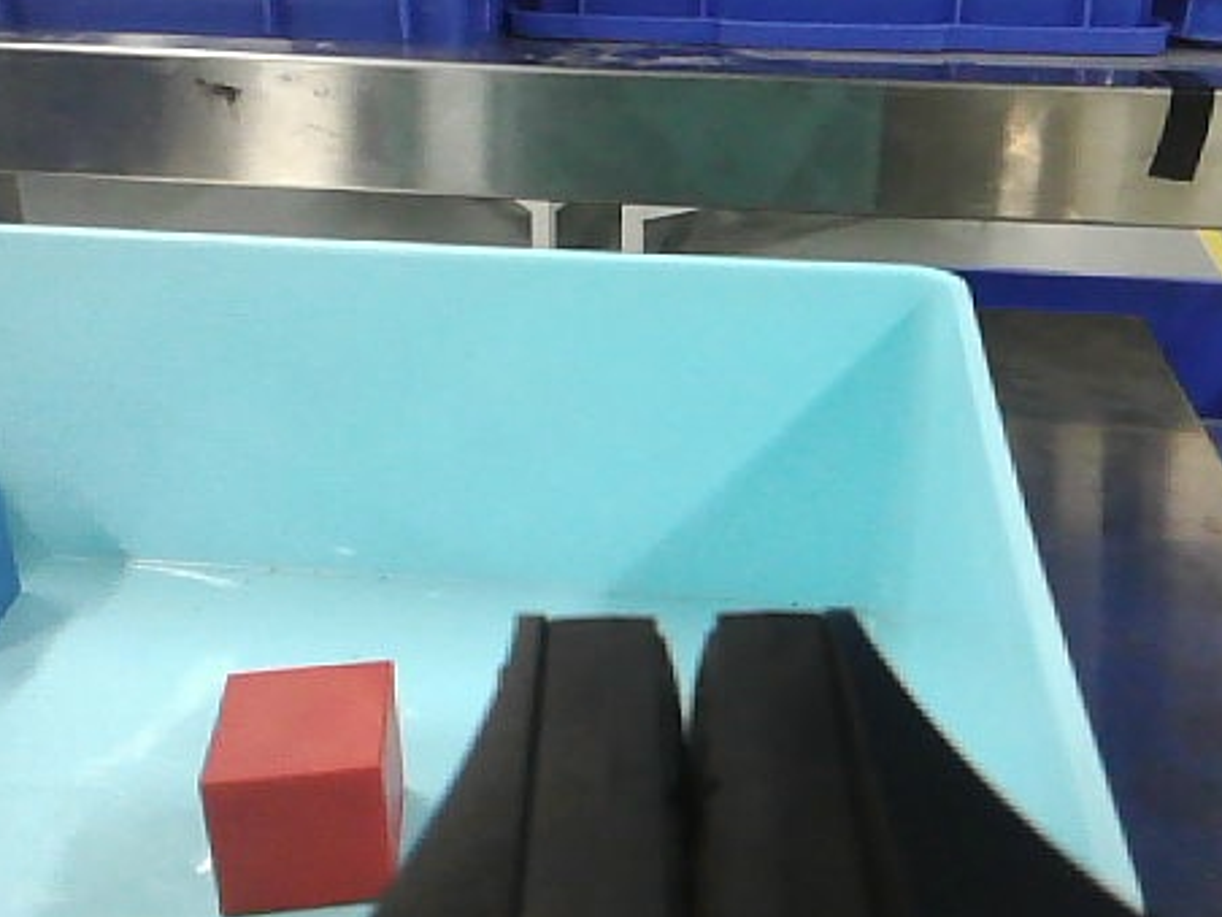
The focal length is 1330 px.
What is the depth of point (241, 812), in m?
0.254
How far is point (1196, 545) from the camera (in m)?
0.413
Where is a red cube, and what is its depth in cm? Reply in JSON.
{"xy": [304, 785], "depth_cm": 25.5}
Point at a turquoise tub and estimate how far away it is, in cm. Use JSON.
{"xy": [628, 439], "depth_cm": 36.0}
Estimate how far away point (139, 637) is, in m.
0.351
